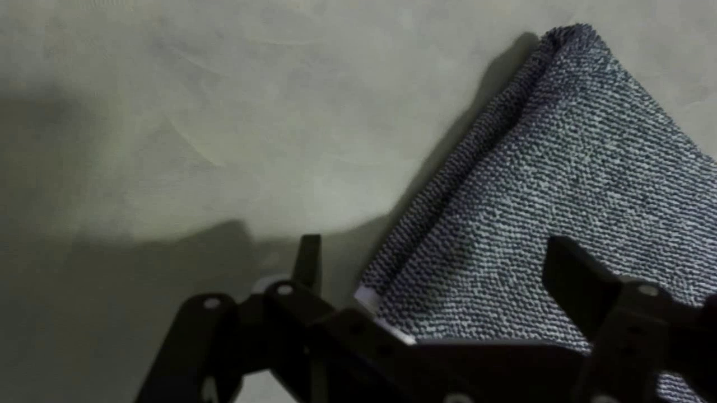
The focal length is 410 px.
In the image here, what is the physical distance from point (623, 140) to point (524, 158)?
0.209 ft

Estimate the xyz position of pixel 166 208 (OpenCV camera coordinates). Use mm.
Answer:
(-86, 3, 183)

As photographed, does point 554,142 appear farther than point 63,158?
Yes

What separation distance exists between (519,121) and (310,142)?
0.362 feet

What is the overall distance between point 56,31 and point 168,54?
0.043 metres

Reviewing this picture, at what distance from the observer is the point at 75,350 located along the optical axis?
0.551 ft

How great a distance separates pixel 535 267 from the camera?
20.4 centimetres

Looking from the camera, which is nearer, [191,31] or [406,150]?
[191,31]

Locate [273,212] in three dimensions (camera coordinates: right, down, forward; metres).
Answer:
(-0.042, 0.005, 0.199)

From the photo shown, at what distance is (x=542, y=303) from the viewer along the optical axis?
203 mm

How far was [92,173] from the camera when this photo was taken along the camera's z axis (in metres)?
0.174

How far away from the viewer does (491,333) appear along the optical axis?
197mm

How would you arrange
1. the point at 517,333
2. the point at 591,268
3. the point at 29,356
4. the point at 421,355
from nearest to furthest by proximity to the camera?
the point at 421,355
the point at 591,268
the point at 29,356
the point at 517,333

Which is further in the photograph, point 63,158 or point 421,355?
point 63,158

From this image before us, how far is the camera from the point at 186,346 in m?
0.092

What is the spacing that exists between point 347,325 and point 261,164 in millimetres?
124

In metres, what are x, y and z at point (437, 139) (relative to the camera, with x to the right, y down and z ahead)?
(0.044, -0.036, 0.234)

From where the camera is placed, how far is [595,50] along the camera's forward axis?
0.730 feet

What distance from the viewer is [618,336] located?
8.9 centimetres

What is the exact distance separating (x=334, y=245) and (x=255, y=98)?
82 mm

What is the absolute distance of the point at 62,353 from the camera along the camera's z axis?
0.166m

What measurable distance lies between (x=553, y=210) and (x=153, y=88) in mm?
199

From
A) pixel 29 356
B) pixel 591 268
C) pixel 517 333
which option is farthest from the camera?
pixel 517 333
